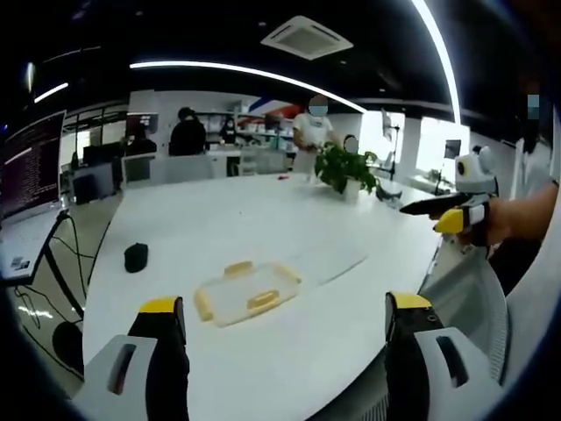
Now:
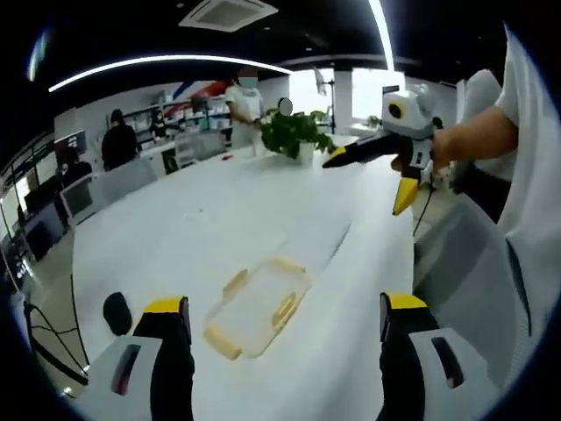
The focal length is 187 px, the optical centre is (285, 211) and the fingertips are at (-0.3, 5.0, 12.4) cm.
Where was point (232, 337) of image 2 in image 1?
[213, 305]
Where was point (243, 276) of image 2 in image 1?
[247, 266]
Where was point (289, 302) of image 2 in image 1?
[269, 295]
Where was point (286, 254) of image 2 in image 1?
[291, 264]
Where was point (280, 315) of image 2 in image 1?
[257, 302]
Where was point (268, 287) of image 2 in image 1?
[263, 282]
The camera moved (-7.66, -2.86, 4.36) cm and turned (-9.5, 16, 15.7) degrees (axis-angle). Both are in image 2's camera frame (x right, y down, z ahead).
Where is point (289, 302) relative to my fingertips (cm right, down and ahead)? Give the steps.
Same point in image 1: (269, 295)
Lens distortion: small
With the camera's turn undone = (269, 295) rotated by (9.5, -16, -15.7) degrees = (237, 271)
Disparity in x = 237 - 289 = -52 px
Pixels from centre = 237 - 285 = -48 px
Depth = (focal length * move right - pixels from centre * move ahead) / disparity = (187 * (-7.66) - (-48) * 4.36) / (-52) = (-1432.42 - (-209.28)) / (-52) = -1223.14 / (-52) = 23.5 cm
Right of the camera: about 0.6 cm
Down from the camera: about 12.5 cm
From the fingertips = (right, down, depth) - fingertips = (0.6, 12.5, 23.5) - (-0.3, 5.0, 12.4) = (0.9, 7.5, 11.1) cm
If I closed now, would that point be between the fingertips? no
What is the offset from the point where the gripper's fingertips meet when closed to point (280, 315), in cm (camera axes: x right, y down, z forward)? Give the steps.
Same point in image 1: (257, 302)
Lens distortion: large, but it mostly cancels out here
With the camera's turn undone = (257, 302) rotated by (9.5, -16, -15.7) degrees = (227, 282)
Disparity in x = 227 - 280 = -53 px
Pixels from centre = 227 - 285 = -58 px
Depth = (focal length * move right - pixels from centre * move ahead) / disparity = (187 * (-7.66) - (-58) * 4.36) / (-53) = (-1432.42 - (-252.88)) / (-53) = -1179.54 / (-53) = 22.3 cm
Right of the camera: about -0.6 cm
Down from the camera: about 14.0 cm
From the fingertips = (right, down, depth) - fingertips = (-0.6, 14.0, 22.3) - (-0.3, 5.0, 12.4) = (-0.3, 9.0, 9.9) cm
If I closed now, would that point be between the fingertips? no
